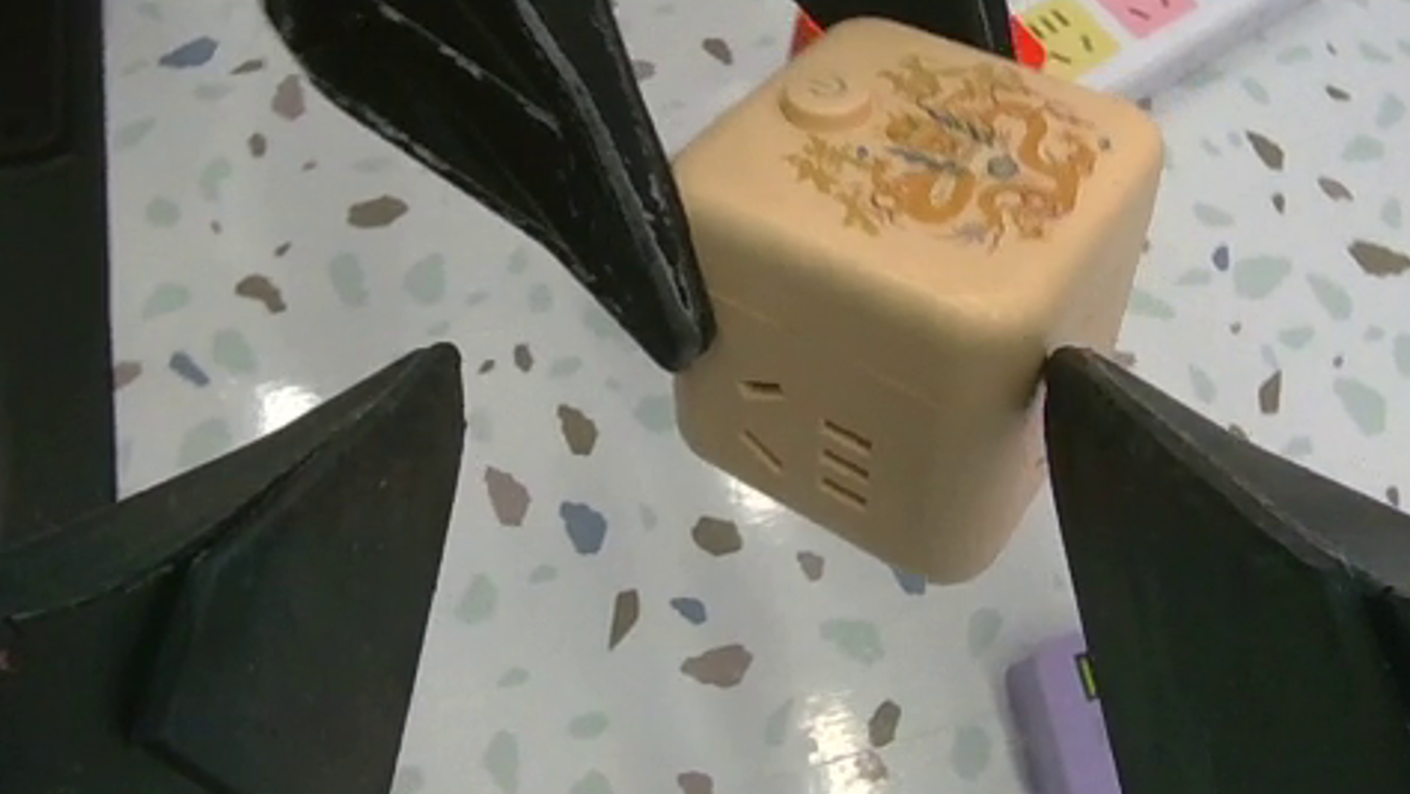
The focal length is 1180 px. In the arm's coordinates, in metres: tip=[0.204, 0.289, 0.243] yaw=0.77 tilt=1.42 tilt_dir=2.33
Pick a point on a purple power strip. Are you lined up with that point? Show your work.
Purple power strip: pixel (1051, 685)
Spot straight below the gripper: (734, 460)
Gap right in the picture ≈ 0.100 m
Gap up in the picture ≈ 0.000 m
Picture right, in the arm's axes = (cos(yaw), sin(yaw)) = (cos(0.77), sin(0.77)) = (0.718, 0.696)
Picture up, in the arm's axes = (-sin(yaw), cos(yaw)) = (-0.696, 0.718)
Move = gap right · picture right + gap up · picture up = 0.100 · (0.718, 0.696) + 0.000 · (-0.696, 0.718) = (0.072, 0.070) m
Goal = tip + move = (0.204, 0.289) + (0.072, 0.070) = (0.276, 0.359) m
Length of the move = √(0.072² + 0.070²) = 0.100 m
Lined up (within 0.02 m)? 0.100 ≥ 0.02, so no
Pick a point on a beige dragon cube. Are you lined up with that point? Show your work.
Beige dragon cube: pixel (920, 215)
Spot straight below the gripper: (734, 460)
Gap right in the picture ≈ 0.020 m
Gap up in the picture ≈ 0.017 m
Picture right, in the arm's axes = (cos(yaw), sin(yaw)) = (cos(0.77), sin(0.77)) = (0.718, 0.696)
Picture up, in the arm's axes = (-sin(yaw), cos(yaw)) = (-0.696, 0.718)
Move = gap right · picture right + gap up · picture up = 0.020 · (0.718, 0.696) + 0.017 · (-0.696, 0.718) = (0.003, 0.026) m
Goal = tip + move = (0.204, 0.289) + (0.003, 0.026) = (0.207, 0.315) m
Length of the move = √(0.003² + 0.026²) = 0.026 m
Lined up (within 0.02 m)? 0.026 ≥ 0.02, so no
